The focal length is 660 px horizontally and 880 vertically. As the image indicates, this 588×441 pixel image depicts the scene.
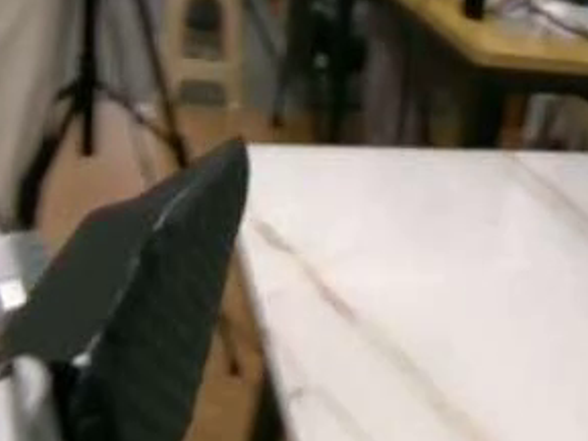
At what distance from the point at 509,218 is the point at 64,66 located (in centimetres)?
97.2

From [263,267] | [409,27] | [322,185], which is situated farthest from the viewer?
[409,27]

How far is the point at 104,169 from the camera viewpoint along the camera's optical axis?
93.75 inches

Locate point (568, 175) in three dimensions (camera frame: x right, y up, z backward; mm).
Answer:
(387, 46, -877)

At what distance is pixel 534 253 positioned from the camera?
2.309 ft

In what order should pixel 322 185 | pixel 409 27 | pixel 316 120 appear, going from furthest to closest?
pixel 316 120, pixel 409 27, pixel 322 185

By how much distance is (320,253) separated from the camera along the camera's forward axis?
0.664m

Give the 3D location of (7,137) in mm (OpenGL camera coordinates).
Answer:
(-519, 120, -1342)

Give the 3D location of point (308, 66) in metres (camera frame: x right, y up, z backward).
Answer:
(0.064, 0.454, -2.593)

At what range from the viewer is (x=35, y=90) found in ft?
4.388

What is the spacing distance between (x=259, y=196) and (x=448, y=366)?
27.9 cm

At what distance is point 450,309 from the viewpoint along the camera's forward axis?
0.605m

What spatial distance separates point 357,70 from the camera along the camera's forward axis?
2.484m

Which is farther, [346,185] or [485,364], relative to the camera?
[346,185]

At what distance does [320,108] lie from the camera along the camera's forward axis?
2.605m

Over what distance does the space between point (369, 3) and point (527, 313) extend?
1920mm

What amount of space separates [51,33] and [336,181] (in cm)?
76.3

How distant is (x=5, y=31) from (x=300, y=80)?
152.2 cm

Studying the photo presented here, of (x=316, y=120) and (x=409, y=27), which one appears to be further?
(x=316, y=120)

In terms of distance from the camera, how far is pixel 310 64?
2583 millimetres

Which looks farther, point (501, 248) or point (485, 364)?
point (501, 248)

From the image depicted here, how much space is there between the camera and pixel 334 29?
2390mm

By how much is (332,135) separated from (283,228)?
6.023 feet
